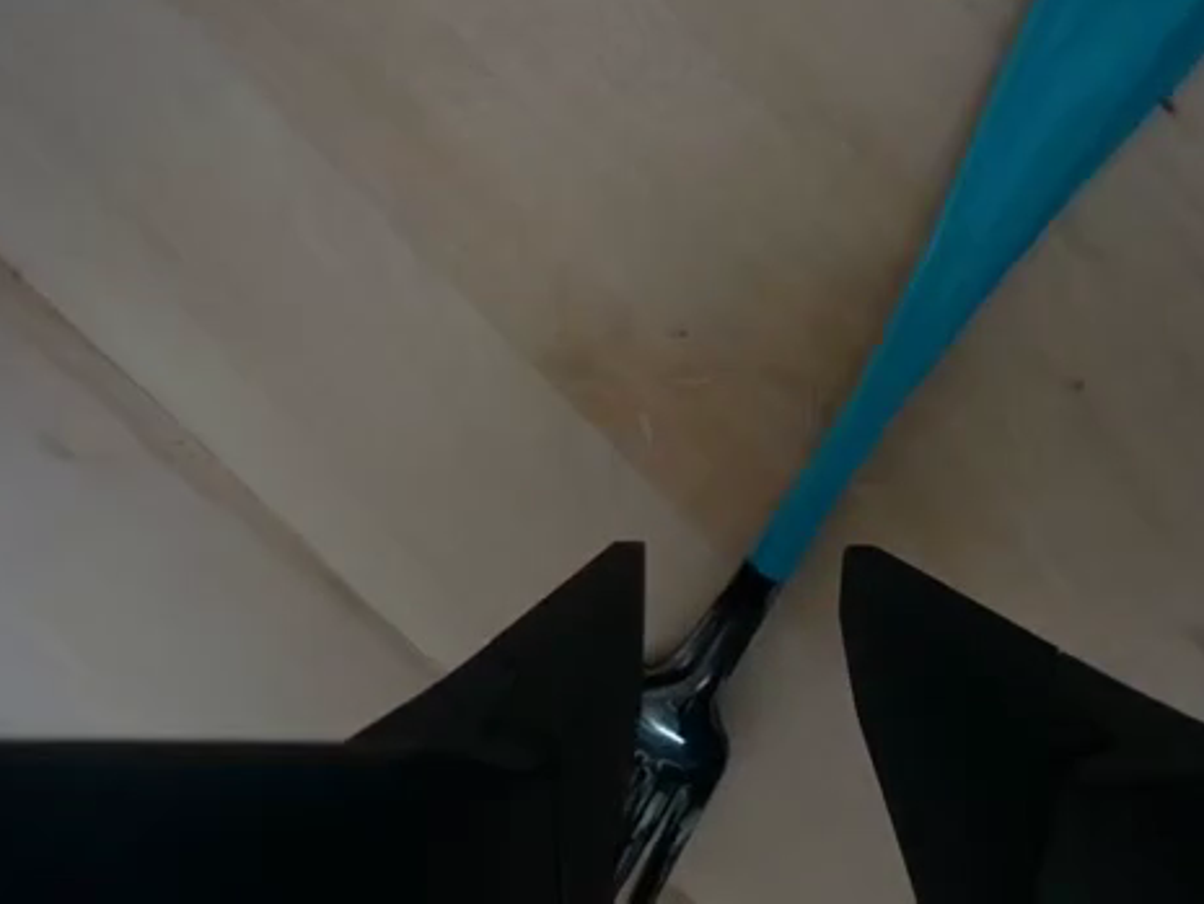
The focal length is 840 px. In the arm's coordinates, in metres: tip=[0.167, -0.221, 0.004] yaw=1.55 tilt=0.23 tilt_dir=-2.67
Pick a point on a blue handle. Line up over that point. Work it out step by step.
Blue handle: pixel (985, 231)
Where the gripper would land: (761, 554)
Gap right in the picture ≈ 0.029 m
Gap up in the picture ≈ 0.047 m
Picture right, in the arm's axes = (cos(yaw), sin(yaw)) = (cos(1.55), sin(1.55)) = (0.021, 1.000)
Picture up, in the arm's axes = (-sin(yaw), cos(yaw)) = (-1.000, 0.021)
Move = gap right * picture right + gap up * picture up = 0.029 * (0.021, 1.000) + 0.047 * (-1.000, 0.021) = (-0.046, 0.030) m
Goal = tip + move = (0.167, -0.221) + (-0.046, 0.030) = (0.121, -0.191) m
Distance to move = sqrt((-0.046)^2 + 0.030^2) = 0.055 m
Lined up already (within 0.02 m)? 0.055 >= 0.02, so no
